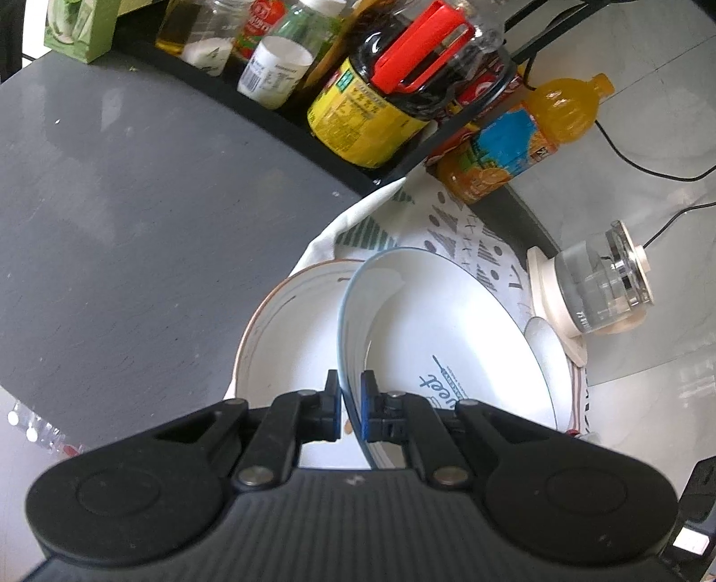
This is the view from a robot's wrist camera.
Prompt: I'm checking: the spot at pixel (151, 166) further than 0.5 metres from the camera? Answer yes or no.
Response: No

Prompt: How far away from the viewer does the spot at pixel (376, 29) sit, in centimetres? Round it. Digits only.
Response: 23

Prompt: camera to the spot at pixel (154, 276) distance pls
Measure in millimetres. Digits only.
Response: 196

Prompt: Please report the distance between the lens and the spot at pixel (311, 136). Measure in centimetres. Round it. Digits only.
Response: 29

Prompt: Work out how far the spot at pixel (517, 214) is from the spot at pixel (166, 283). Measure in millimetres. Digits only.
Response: 541

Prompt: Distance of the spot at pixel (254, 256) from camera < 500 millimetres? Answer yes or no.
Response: Yes

